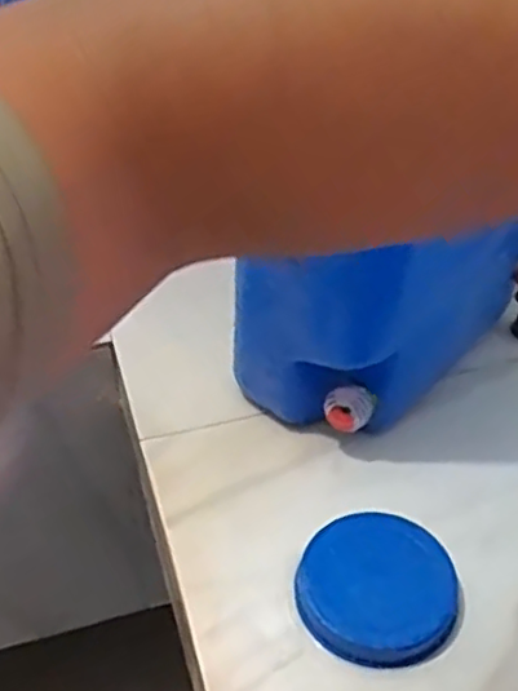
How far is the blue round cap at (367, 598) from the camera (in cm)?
62.6
